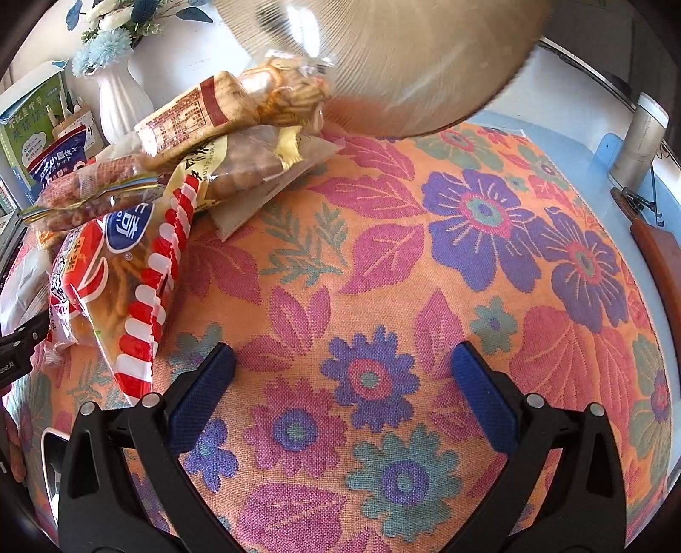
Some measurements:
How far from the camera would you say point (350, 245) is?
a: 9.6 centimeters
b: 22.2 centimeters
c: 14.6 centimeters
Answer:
c: 14.6 centimeters
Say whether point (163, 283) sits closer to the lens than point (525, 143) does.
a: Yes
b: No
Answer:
a: Yes
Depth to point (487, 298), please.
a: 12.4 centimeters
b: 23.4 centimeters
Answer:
a: 12.4 centimeters
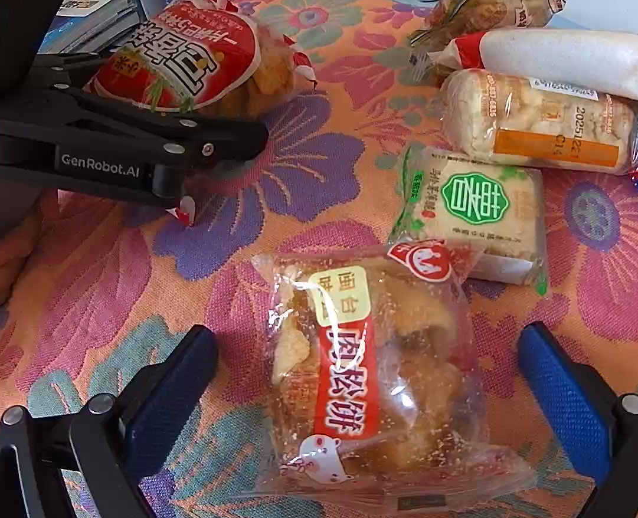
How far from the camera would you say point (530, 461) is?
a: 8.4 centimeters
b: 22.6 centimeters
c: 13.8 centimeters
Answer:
a: 8.4 centimeters
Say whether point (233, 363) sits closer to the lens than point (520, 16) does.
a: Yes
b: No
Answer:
a: Yes
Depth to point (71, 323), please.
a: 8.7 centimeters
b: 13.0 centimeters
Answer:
b: 13.0 centimeters
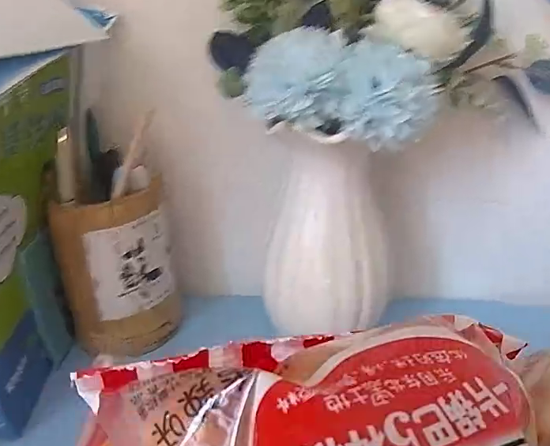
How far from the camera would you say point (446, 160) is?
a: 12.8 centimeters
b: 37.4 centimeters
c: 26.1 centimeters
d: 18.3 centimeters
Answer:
b: 37.4 centimeters
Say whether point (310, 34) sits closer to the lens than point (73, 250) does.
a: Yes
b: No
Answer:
a: Yes
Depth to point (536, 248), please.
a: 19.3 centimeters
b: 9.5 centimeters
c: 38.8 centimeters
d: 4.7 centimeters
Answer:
c: 38.8 centimeters
